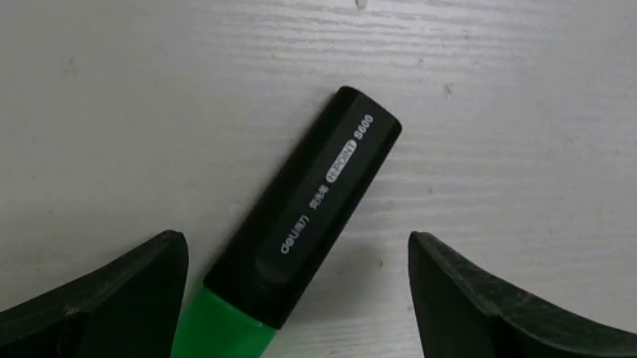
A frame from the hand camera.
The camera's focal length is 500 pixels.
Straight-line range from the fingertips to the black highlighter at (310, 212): 1 centimeter.
